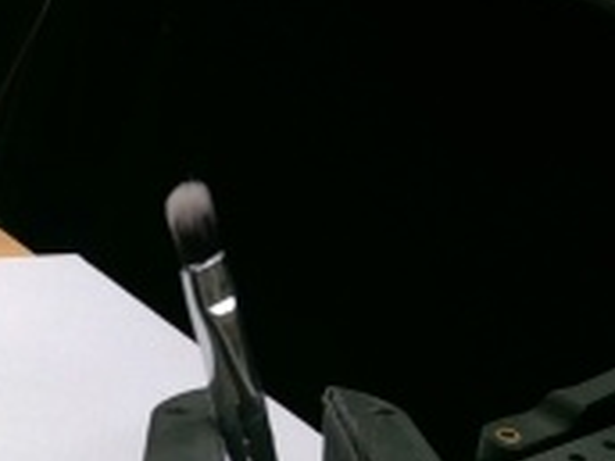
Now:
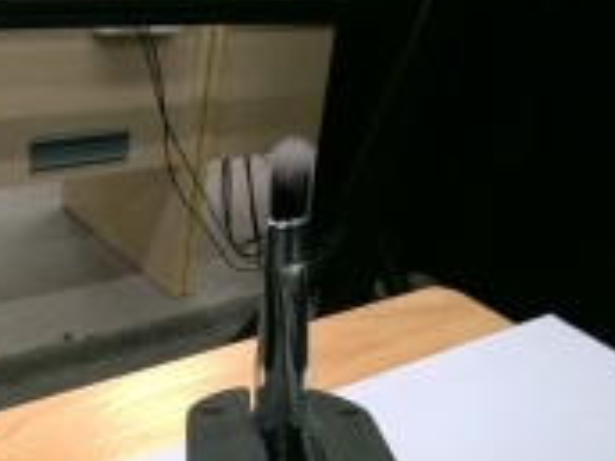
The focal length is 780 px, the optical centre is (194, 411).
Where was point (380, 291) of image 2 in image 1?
out of view
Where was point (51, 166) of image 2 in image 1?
out of view
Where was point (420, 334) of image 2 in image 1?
out of view
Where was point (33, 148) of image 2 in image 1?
out of view
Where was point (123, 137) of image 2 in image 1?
out of view
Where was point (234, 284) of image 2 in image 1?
out of view
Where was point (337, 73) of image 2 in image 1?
out of view
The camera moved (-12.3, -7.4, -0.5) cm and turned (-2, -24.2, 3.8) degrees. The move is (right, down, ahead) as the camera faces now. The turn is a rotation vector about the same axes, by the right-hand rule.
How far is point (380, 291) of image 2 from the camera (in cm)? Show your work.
Same point in image 1: out of view, so can't triangulate
Estimated depth ~ 163.9 cm
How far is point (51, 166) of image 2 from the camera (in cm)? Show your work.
Same point in image 1: out of view, so can't triangulate
Estimated depth ~ 147.0 cm
